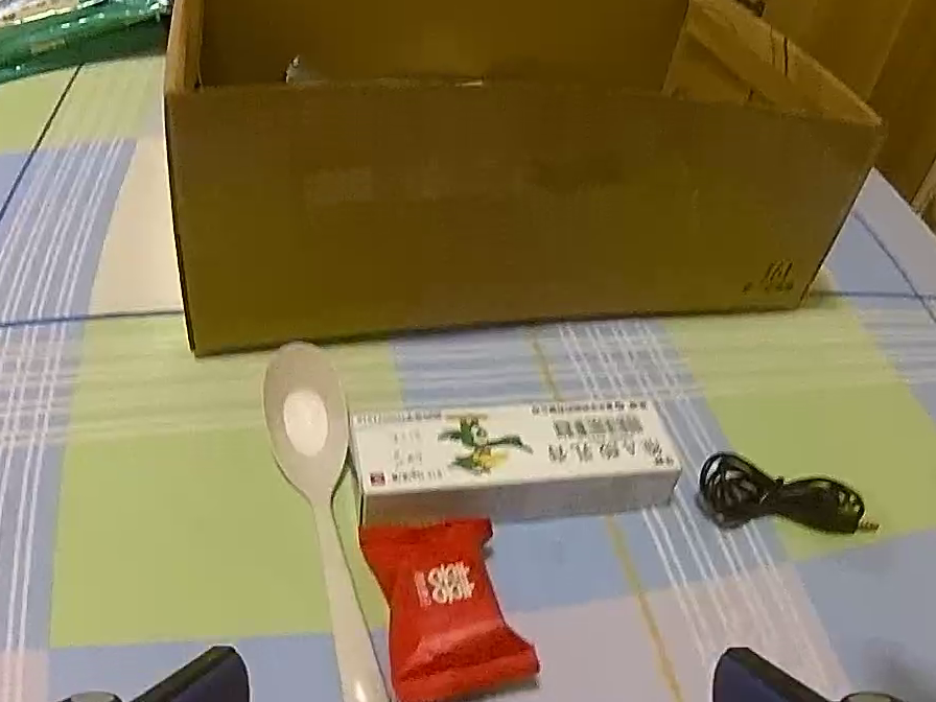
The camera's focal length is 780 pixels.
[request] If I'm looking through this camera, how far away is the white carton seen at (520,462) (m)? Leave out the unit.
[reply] 0.289
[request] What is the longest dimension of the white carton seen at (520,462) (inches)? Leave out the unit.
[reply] 5.0
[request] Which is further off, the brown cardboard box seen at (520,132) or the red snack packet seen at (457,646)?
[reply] brown cardboard box
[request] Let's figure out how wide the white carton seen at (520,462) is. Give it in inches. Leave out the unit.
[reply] 1.8
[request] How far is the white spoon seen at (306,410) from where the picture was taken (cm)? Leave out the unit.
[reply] 31.1
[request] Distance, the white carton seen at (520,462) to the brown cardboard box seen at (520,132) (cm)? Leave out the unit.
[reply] 12.8
